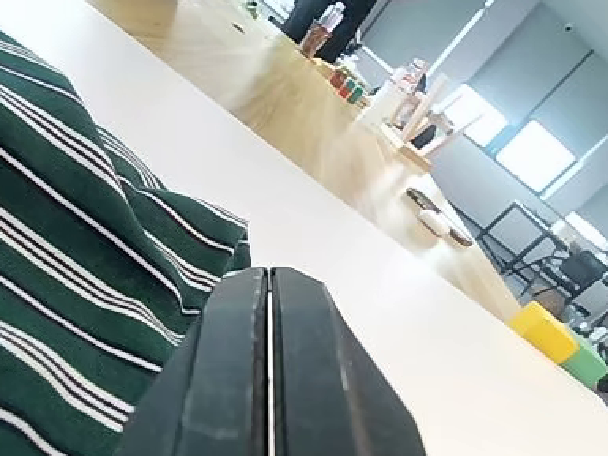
Input: Say whether point (71, 376) sits closer to the lens than point (577, 365) does. Format: JSON
Output: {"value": true}
Input: which is nearer, point (95, 16) or point (240, 234)
Format: JSON
Output: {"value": "point (240, 234)"}
Input: Now determine: point (52, 396) or point (40, 145), which is farther from the camera? Format: JSON
Output: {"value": "point (40, 145)"}
Input: Let me know the depth of point (65, 205). Answer in cm. Format: JSON
Output: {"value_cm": 18.1}
Input: Judging from the image, how far is point (240, 234) from point (577, 365) (cm)? Format: JSON
Output: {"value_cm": 61.9}
Input: Between point (52, 396) and point (65, 205), how far is it (cm)? Format: JSON
Output: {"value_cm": 8.6}
